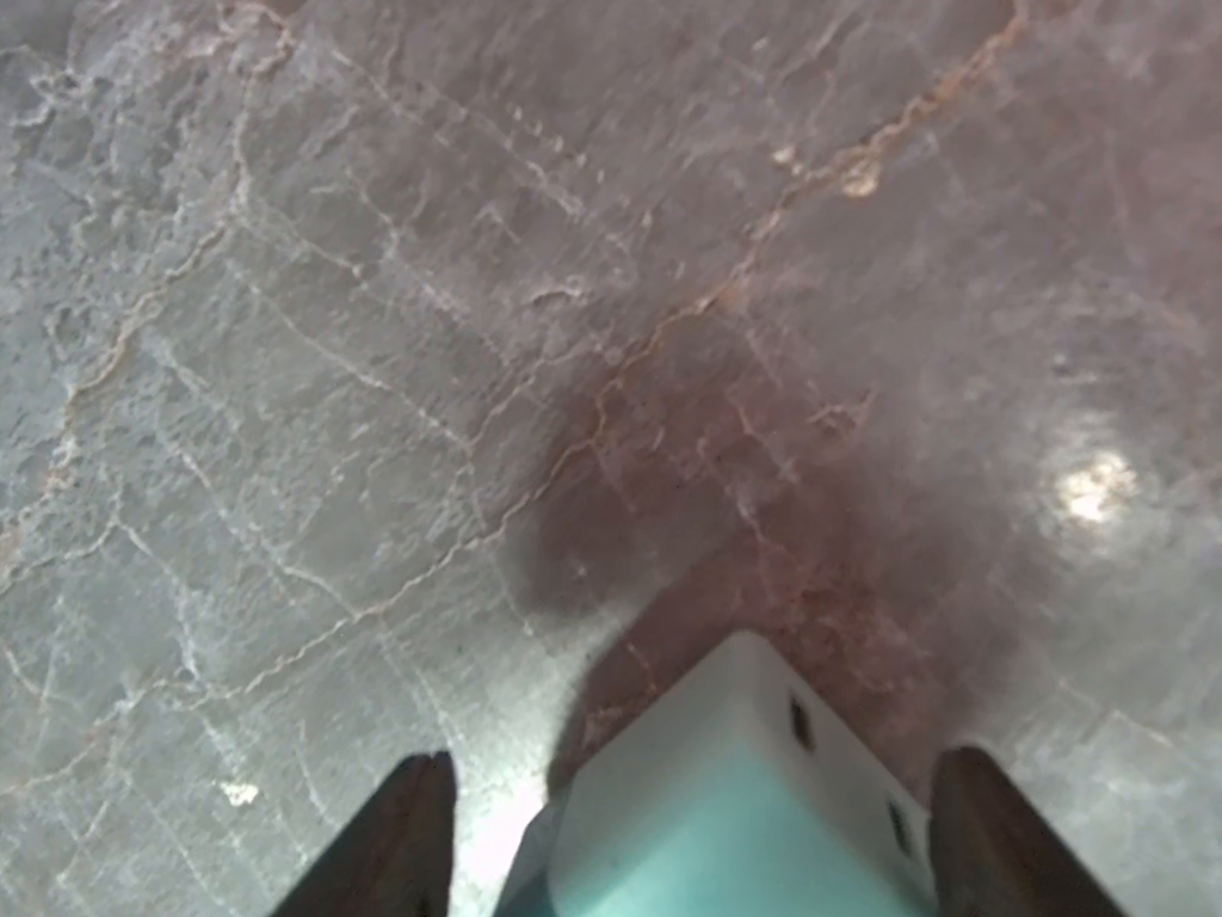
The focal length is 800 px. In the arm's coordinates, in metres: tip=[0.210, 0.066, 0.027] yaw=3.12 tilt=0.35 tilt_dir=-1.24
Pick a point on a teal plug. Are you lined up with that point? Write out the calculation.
Teal plug: at (727, 893)
Going straight down, the gripper lands at: (685, 804)
Gap right in the picture ≈ 0.006 m
Gap up in the picture ≈ -0.003 m
Picture right, in the arm's axes = (cos(yaw), sin(yaw)) = (cos(3.12), sin(3.12)) = (-1.000, 0.022)
Picture up, in the arm's axes = (-sin(yaw), cos(yaw)) = (-0.022, -1.000)
Move = gap right · picture right + gap up · picture up = 0.006 · (-1.000, 0.022) + (-0.003) · (-0.022, -1.000) = (-0.006, 0.003) m
Goal = tip + move = (0.210, 0.066) + (-0.006, 0.003) = (0.204, 0.069) m
Length of the move = √((-0.006)² + 0.003²) = 0.007 m
Lined up (within 0.02 m)? 0.007 < 0.02, so yes
